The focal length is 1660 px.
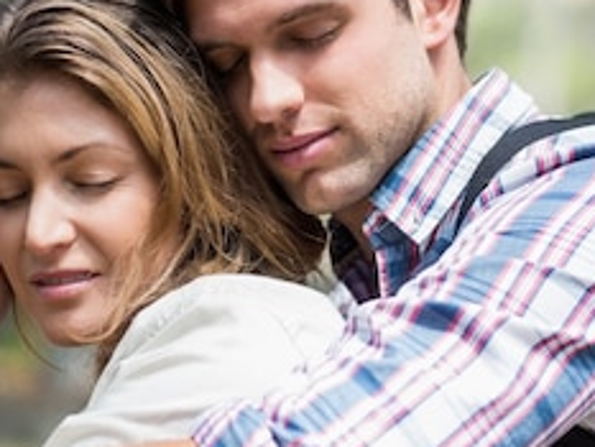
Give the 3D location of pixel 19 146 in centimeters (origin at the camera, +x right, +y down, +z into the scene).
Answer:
(-40, -11, 242)

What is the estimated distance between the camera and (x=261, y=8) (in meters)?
2.38

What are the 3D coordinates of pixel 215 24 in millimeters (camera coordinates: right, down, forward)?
(-118, -288, 2421)

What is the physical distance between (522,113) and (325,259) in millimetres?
455

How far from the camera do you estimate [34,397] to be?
10278mm

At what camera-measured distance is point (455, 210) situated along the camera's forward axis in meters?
2.22

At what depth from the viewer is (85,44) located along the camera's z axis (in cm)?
240

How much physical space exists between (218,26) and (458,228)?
1.61 ft

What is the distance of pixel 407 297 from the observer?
1926mm

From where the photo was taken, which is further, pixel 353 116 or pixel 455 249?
pixel 353 116

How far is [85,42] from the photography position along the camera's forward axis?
240cm

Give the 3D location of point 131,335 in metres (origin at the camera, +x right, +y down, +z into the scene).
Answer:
(-0.22, 0.15, 2.24)

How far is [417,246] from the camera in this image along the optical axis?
2.30m

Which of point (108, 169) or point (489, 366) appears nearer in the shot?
point (489, 366)

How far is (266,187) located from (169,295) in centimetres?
32

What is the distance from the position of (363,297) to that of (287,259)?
14 cm

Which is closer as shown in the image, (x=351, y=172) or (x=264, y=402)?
(x=264, y=402)

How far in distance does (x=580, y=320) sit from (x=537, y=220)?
14 centimetres

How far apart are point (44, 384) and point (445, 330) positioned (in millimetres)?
8701

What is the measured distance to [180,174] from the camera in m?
2.38

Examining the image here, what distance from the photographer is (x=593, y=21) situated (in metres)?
33.6
